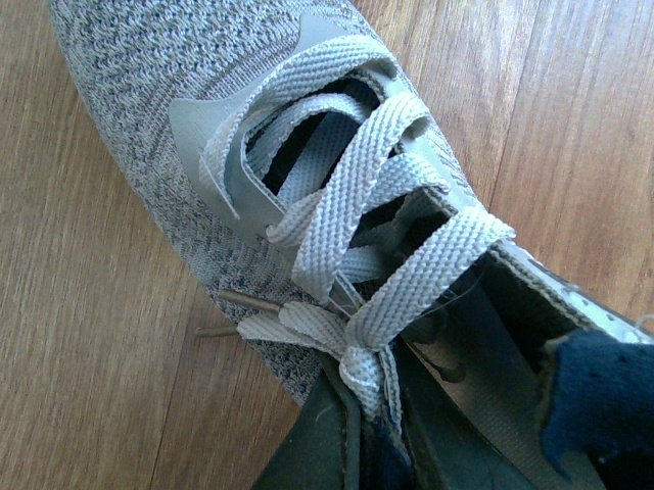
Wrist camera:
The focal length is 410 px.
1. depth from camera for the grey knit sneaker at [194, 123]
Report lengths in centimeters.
Roughly 9cm from the viewpoint.
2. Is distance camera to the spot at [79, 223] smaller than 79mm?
no
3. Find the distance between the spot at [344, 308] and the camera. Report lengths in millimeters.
It's roughly 77mm from the lens.
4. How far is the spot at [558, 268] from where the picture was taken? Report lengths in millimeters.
Roughly 134mm from the viewpoint.
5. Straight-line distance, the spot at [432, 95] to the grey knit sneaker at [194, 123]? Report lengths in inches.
About 3in, straight-line.
